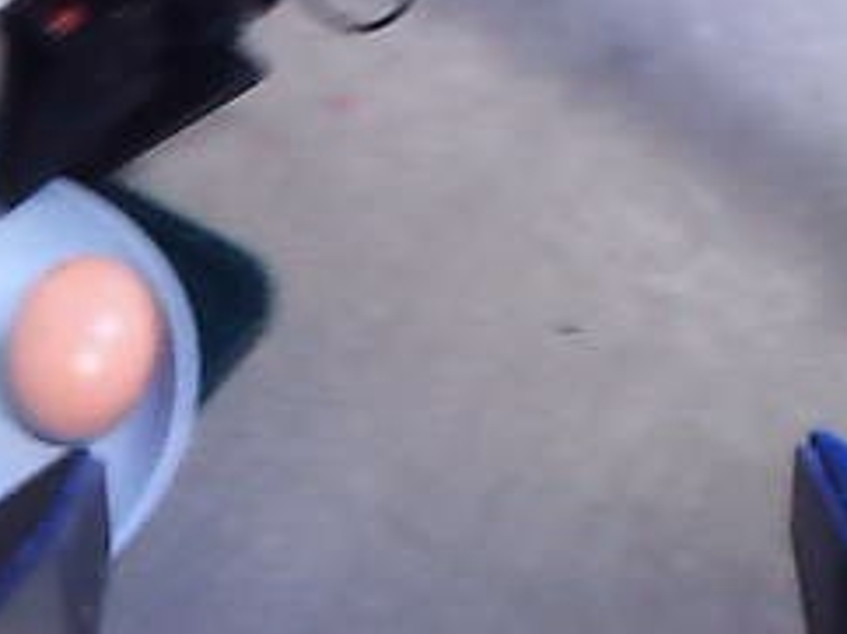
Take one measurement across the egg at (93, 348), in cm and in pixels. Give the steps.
Physical size ≈ 4.8 cm
Endpoints: (8, 348), (162, 348)
Size in the image = 162 - 8 = 154 px
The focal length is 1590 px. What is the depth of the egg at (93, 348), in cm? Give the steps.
Depth = focal length · physical size / size in the image = 1590 · 4.8 / 154 = 49.6 cm
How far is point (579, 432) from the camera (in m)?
0.543
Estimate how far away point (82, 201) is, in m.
0.555
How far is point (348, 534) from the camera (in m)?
0.501
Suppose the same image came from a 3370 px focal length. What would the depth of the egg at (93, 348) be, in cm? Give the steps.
Depth = focal length · physical size / size in the image = 3370 · 4.8 / 154 = 105.0 cm
